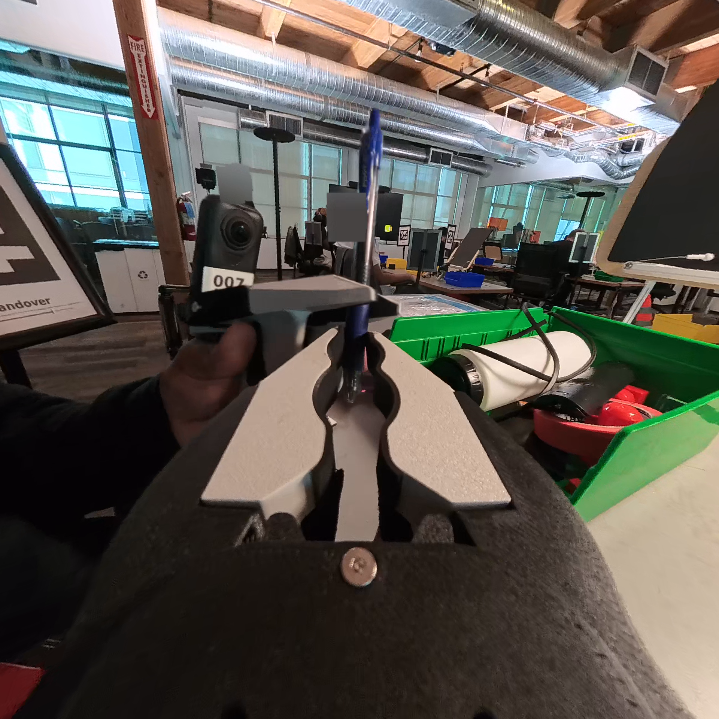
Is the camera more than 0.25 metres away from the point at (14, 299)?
Yes
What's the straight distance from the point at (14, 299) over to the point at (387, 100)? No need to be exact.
5.34 metres
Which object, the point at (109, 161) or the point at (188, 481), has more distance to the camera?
The point at (109, 161)
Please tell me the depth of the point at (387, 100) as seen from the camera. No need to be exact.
4.29 metres
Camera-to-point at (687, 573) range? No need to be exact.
0.19 metres
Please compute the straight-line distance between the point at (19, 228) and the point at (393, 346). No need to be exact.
0.68 metres
